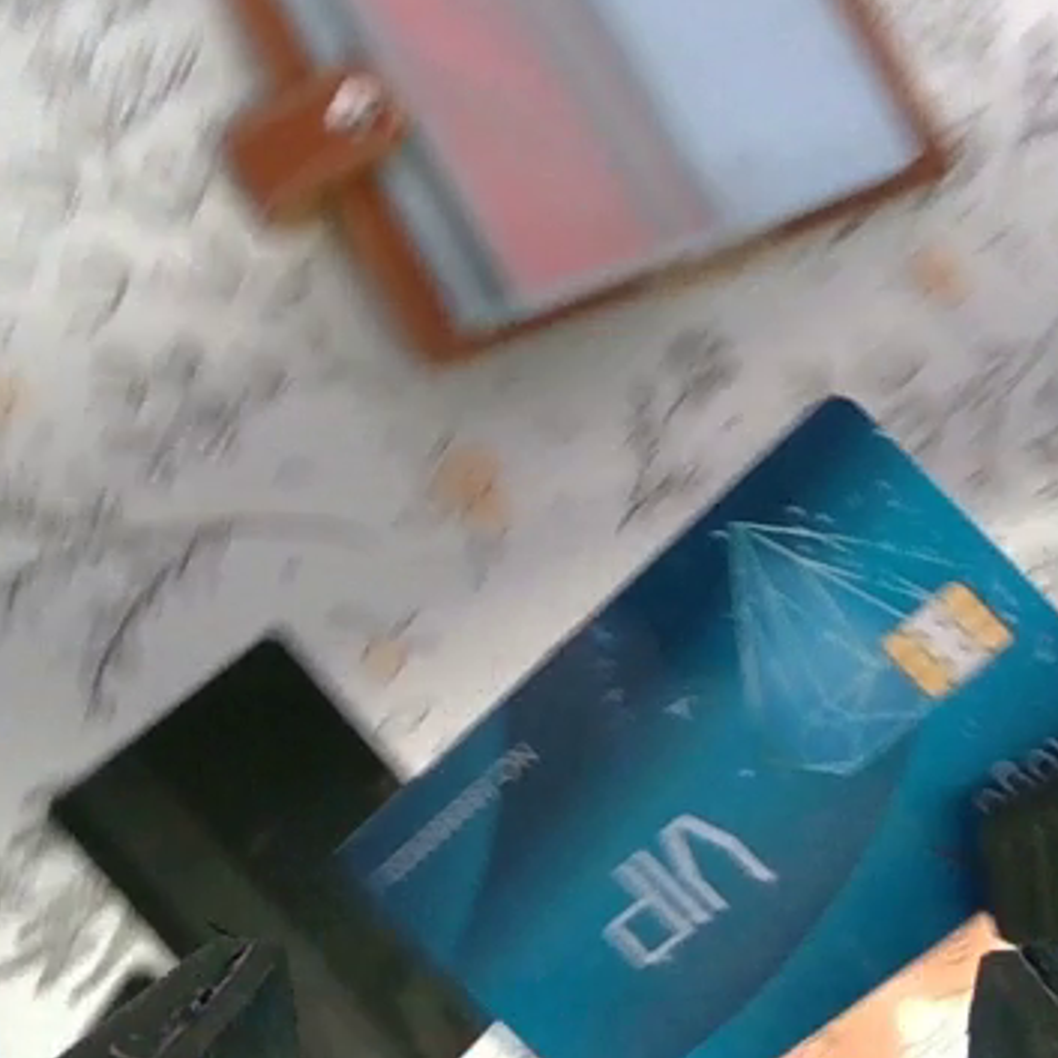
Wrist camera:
Claim one says the blue card near <669, 861> is the smaller object; claim two says the card holder near <597, 157> is the smaller object. Which is wrong, claim two or claim one?
=> claim two
If a report wrongly lists one of the blue card near <669, 861> or the card holder near <597, 157> as the smaller, which one does it list?
=> the card holder
